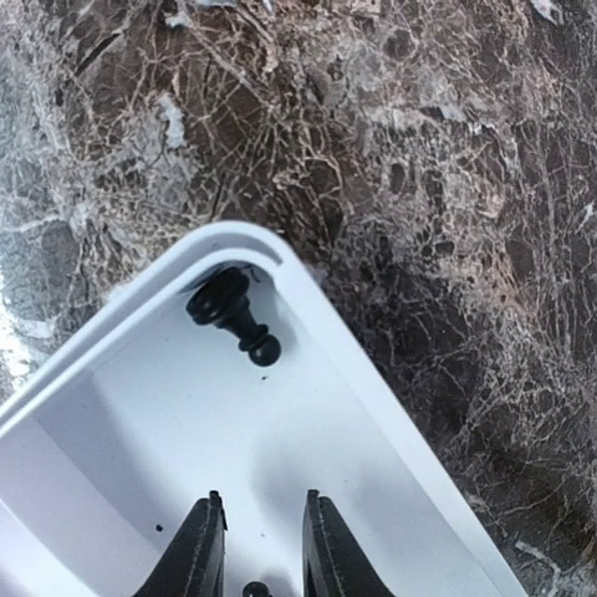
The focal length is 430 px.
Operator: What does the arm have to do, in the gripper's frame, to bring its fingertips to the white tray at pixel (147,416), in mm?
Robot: left: 31 mm, up: 12 mm, forward: 23 mm
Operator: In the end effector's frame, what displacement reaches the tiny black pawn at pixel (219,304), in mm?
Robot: left: 10 mm, up: 44 mm, forward: 25 mm
